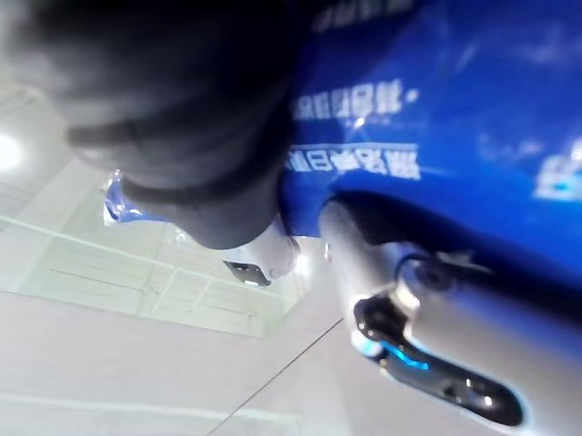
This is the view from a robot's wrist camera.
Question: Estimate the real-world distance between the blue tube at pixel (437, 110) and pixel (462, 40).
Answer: 1.6 cm

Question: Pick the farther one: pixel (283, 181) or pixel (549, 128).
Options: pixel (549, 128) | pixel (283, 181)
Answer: pixel (283, 181)

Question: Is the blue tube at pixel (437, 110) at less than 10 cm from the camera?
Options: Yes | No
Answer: Yes

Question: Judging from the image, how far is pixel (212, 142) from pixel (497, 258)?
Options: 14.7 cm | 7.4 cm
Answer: 7.4 cm

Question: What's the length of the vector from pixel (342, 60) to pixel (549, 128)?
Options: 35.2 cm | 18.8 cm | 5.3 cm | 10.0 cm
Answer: 5.3 cm

